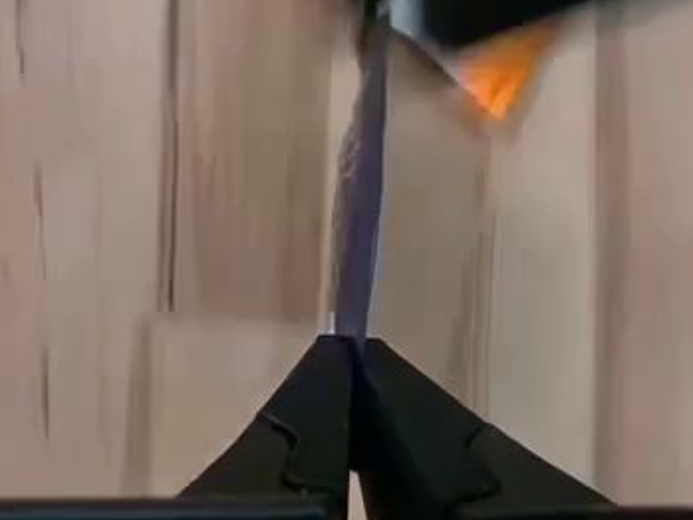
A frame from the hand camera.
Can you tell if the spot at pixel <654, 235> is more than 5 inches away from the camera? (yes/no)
Yes
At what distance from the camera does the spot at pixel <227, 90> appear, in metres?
Maybe 0.153 metres.
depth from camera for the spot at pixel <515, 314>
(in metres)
0.182 metres, roughly.
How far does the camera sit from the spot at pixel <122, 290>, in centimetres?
I'd estimate 13.9 centimetres.
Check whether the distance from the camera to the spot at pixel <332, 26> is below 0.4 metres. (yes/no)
Yes
